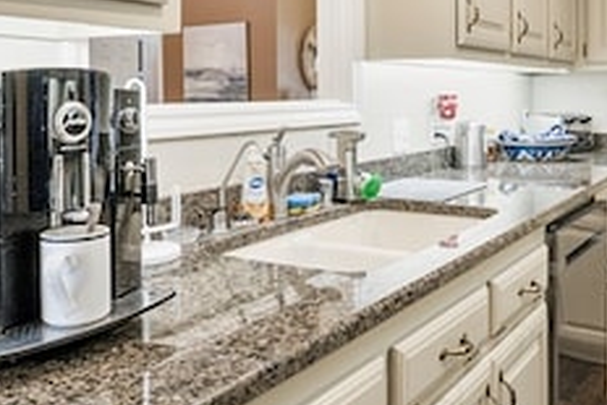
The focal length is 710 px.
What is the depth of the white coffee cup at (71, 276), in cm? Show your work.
Opposite edges: (76, 224), (76, 328)
True size ≈ 13.0 cm
Apparent size = 328 − 224 = 104 px
Distance = focal length × true size / apparent size = 710 × 13.0 / 104 = 88.8 cm
